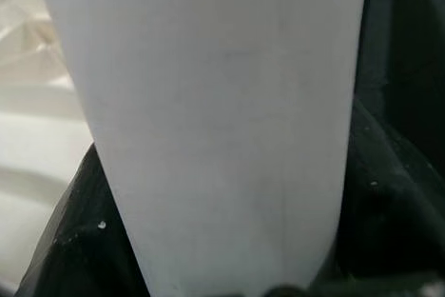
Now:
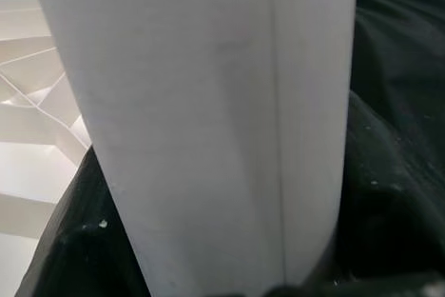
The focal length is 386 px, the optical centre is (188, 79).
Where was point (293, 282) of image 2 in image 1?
on the gripper
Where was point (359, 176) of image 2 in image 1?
on the gripper
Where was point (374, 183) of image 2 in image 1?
on the gripper
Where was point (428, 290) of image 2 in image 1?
on the gripper
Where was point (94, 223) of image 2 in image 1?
on the gripper
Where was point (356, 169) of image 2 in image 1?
on the gripper
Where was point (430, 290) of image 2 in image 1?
on the gripper
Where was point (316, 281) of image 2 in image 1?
on the gripper
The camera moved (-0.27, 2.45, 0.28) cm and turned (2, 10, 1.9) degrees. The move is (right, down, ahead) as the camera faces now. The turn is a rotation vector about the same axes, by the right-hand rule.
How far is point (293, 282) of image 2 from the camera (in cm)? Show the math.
Match in image 1: it moves with the camera, so can't triangulate
Estimated depth: about 6.0 cm
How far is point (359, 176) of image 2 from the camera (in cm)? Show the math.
Match in image 1: it moves with the camera, so can't triangulate
Estimated depth: about 5.5 cm
